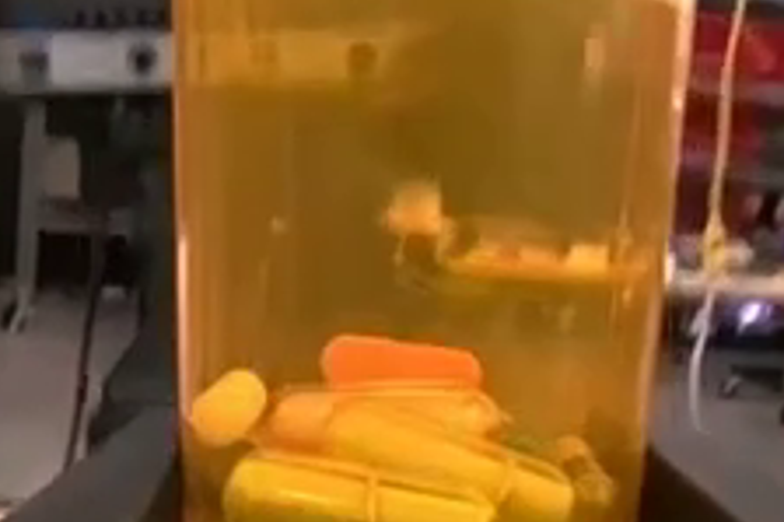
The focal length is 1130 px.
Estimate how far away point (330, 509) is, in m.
0.086
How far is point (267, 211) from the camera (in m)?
0.085
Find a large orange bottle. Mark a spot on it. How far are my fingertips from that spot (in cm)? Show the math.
Where the fingertips would meet: pixel (391, 446), depth ≈ 10.9 cm
Large orange bottle: pixel (432, 145), depth ≈ 8.1 cm
Ahead = object depth - fingertip depth = 8.1 - 10.9 = -2.8 cm
Right of the fingertips ≈ 0.0 cm
Down from the fingertips ≈ -2.6 cm
Total distance = √(ahead² + right² + down²) = √((-2.8)² + 0.0² + (-2.6)²) = 3.8 cm
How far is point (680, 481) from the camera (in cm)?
8.7
